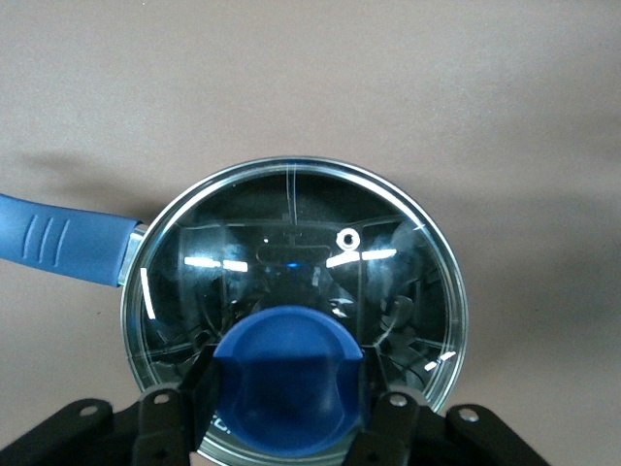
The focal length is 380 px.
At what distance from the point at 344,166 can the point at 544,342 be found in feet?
0.742

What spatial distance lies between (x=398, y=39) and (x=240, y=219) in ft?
0.535

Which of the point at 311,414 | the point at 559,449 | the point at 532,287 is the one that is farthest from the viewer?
the point at 559,449

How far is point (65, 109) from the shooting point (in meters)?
0.249

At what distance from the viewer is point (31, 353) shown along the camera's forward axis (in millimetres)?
282

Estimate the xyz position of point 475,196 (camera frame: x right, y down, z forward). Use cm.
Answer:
(11.4, -2.8, 26.3)

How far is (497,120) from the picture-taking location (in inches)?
9.99

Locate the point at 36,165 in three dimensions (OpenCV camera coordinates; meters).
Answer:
(-0.190, -0.049, 0.255)

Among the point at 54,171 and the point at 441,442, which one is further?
the point at 54,171

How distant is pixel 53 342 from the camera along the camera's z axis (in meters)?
0.280

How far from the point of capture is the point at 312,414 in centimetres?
14.4

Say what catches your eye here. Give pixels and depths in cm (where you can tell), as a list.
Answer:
- clear glass lid (291, 251)
- blue knob (287, 374): 14.4 cm

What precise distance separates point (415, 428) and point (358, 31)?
23.3 cm

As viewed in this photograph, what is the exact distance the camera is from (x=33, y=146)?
0.253 metres

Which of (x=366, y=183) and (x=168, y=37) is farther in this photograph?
(x=168, y=37)

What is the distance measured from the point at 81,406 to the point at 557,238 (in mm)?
296

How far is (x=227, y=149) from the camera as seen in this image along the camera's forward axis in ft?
0.837

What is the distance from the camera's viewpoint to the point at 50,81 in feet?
0.808
